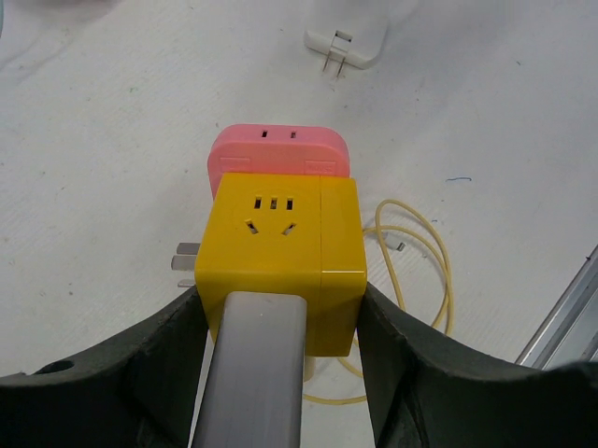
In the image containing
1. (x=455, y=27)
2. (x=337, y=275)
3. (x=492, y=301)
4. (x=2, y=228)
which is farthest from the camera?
(x=455, y=27)

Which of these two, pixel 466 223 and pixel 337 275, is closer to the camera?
pixel 337 275

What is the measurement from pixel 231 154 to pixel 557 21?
382 mm

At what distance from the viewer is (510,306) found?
303 millimetres

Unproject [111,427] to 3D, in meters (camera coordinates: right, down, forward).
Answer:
(-0.036, 0.038, 0.068)

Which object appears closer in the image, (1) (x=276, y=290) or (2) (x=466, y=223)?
(1) (x=276, y=290)

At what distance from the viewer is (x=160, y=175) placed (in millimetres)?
274

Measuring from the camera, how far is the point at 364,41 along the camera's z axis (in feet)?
1.006

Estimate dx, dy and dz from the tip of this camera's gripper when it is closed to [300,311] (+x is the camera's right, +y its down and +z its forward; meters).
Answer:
(0.007, 0.002, -0.032)

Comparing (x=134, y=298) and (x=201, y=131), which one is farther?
(x=201, y=131)

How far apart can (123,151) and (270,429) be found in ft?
0.817

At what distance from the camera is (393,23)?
12.79 inches

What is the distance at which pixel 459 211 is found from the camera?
308 mm

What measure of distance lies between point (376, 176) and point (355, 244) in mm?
183

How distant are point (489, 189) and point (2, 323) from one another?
1.264ft

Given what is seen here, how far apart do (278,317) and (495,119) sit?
30.7 centimetres

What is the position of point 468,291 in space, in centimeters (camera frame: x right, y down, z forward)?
(13.5, 5.3, 29.9)

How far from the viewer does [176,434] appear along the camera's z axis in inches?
4.05

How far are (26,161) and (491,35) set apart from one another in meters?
0.407

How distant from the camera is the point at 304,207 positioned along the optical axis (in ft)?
0.464

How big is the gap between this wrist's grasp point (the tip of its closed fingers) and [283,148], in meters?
0.058

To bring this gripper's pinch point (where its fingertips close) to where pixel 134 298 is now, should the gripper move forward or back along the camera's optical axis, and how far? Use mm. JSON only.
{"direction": "forward", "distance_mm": 111}

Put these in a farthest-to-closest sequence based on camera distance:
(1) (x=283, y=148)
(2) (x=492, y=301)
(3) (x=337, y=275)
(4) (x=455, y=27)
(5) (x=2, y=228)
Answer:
1. (4) (x=455, y=27)
2. (2) (x=492, y=301)
3. (5) (x=2, y=228)
4. (1) (x=283, y=148)
5. (3) (x=337, y=275)

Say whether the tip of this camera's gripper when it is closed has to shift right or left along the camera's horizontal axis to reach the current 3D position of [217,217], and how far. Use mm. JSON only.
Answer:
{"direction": "left", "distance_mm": 25}

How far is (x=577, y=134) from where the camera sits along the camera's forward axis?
33.8cm

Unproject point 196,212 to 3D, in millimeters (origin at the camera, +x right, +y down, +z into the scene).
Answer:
(-82, -11, 275)

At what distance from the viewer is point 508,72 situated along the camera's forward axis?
33.7cm
